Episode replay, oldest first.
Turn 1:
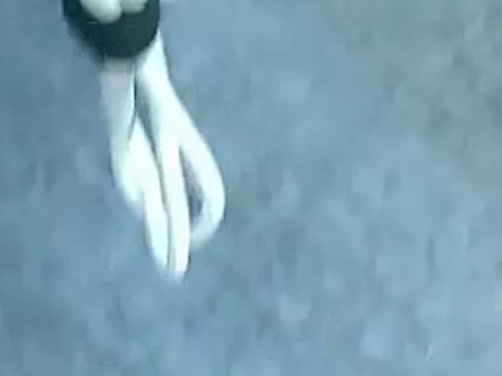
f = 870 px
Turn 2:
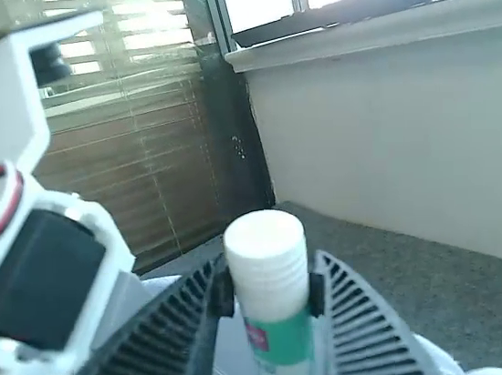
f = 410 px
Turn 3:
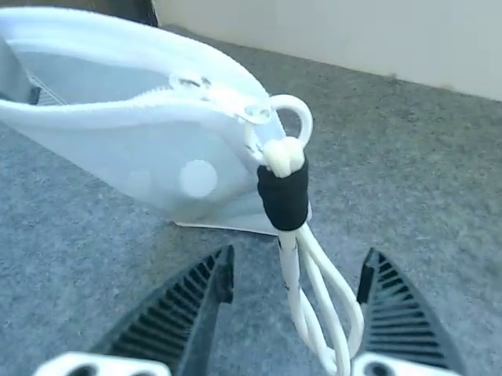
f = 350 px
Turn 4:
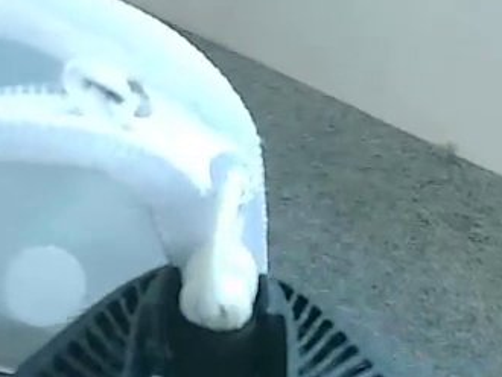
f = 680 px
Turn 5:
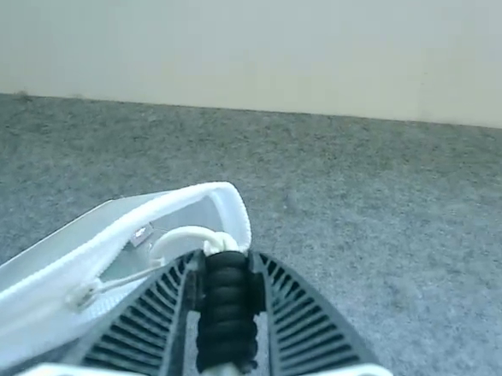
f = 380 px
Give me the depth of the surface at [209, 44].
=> approximately 0.441 metres
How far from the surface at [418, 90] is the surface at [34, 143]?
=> approximately 0.464 metres
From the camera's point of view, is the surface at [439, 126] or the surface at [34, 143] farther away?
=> the surface at [439, 126]
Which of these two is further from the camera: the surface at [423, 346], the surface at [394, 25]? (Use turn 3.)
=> the surface at [394, 25]
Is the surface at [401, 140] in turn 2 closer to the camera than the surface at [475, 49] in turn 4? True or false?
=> false
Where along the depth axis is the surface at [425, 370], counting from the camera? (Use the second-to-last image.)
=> approximately 0.305 metres
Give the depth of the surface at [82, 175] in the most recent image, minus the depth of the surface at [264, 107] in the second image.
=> -0.335 metres
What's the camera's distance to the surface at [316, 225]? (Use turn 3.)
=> approximately 0.293 metres
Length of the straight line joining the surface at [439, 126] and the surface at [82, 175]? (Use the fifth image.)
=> approximately 0.444 metres
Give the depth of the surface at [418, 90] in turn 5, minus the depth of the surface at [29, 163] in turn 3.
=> 0.083 metres
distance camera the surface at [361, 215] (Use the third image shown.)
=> approximately 0.294 metres
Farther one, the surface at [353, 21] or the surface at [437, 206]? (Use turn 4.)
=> the surface at [353, 21]
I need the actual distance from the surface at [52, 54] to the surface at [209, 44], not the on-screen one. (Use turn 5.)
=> approximately 0.182 metres
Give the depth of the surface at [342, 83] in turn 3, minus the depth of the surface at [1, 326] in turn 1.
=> 0.152 metres
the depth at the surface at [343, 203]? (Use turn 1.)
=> approximately 0.322 metres
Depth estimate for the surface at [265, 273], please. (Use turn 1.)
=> approximately 0.312 metres
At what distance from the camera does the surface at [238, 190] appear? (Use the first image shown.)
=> approximately 0.319 metres
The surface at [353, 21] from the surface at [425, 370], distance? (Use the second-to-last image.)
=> approximately 0.270 metres
